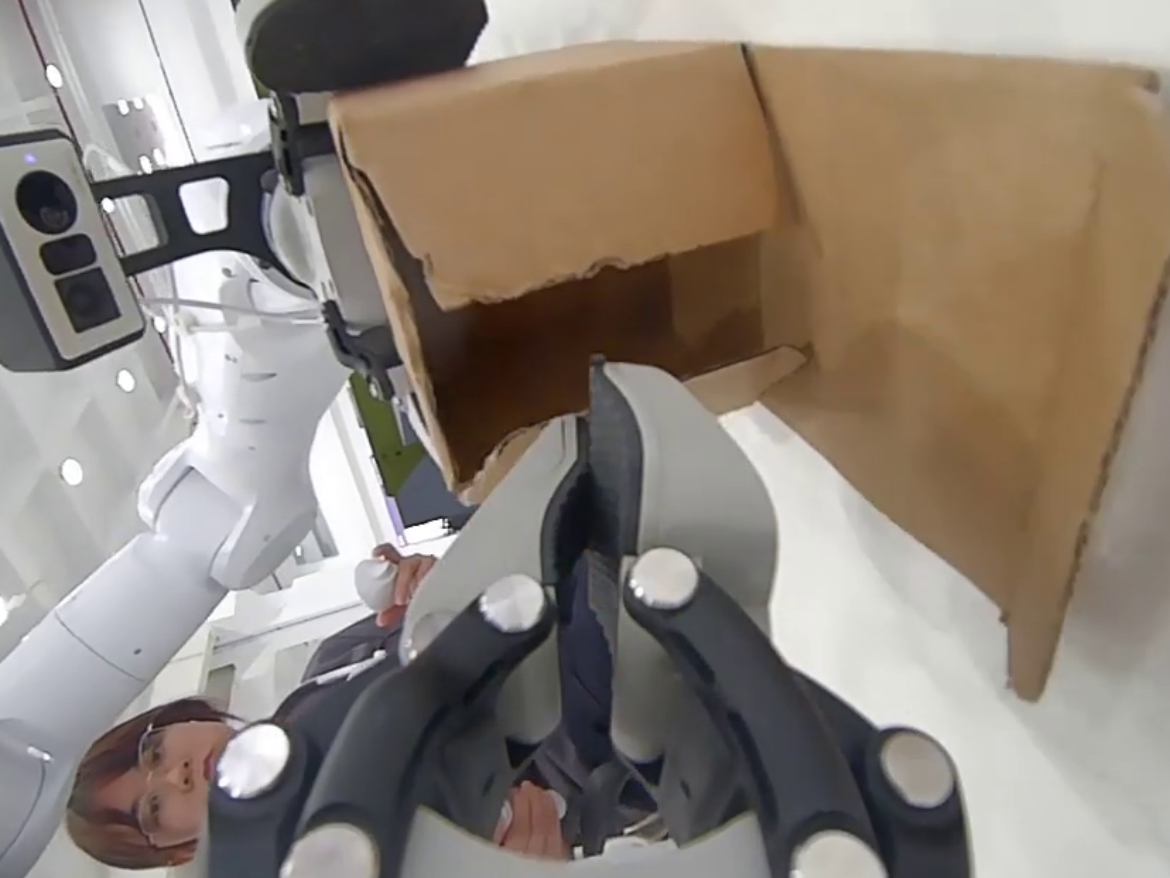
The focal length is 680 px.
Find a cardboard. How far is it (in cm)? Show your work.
Pixel: (926, 256)
Opposite edges: (345, 157), (1130, 397)
Size in the image = sqrt((1130 - 345)^2 + (397 - 157)^2) = 821 px
True size: about 11.7 cm
Depth = focal length * true size / size in the image = 680 * 11.7 / 821 = 9.7 cm
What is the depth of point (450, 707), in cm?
7.5
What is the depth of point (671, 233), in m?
0.126
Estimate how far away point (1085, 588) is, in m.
0.088
